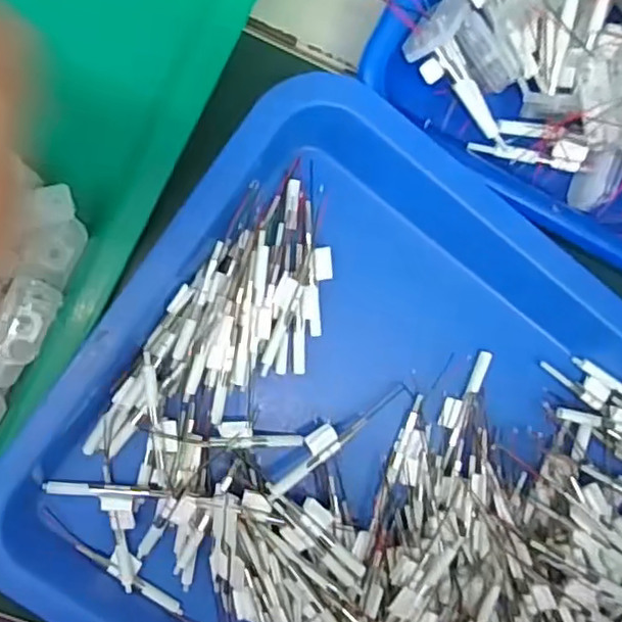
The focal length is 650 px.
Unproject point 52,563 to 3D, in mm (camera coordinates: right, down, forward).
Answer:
(-120, 117, 274)

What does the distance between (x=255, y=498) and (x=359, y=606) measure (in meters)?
0.071

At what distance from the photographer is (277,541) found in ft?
0.966

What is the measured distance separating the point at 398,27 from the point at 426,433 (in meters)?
0.183

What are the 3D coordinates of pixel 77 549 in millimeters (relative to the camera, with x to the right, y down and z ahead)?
(-111, 113, 282)

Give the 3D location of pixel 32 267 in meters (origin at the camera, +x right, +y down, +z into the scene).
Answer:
(-0.123, -0.018, 0.268)

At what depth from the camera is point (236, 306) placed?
29.1 cm

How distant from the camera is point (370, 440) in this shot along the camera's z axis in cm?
32.2

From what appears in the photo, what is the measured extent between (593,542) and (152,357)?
0.221 m

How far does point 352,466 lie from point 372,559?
4.4cm

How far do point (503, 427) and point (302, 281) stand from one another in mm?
123

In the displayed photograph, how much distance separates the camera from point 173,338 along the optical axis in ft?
0.934

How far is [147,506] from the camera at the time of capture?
0.958 feet

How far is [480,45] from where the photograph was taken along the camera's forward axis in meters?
0.306

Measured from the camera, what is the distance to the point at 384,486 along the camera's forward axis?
320 millimetres

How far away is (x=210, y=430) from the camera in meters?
0.295

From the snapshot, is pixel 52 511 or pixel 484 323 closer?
pixel 52 511

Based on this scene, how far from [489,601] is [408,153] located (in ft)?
0.684

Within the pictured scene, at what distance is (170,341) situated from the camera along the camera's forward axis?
11.18 inches
